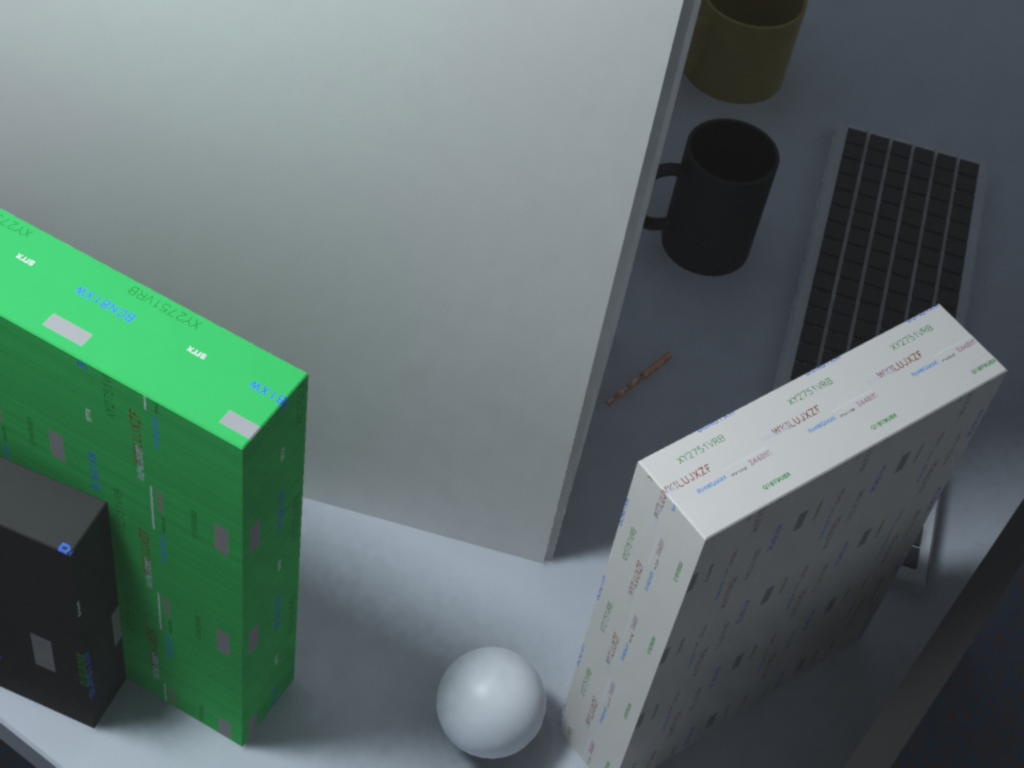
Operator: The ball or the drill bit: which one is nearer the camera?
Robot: ball
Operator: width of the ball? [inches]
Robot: 2.6
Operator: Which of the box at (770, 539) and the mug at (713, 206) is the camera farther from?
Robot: mug
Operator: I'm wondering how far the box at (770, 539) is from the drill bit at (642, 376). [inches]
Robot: 14.9
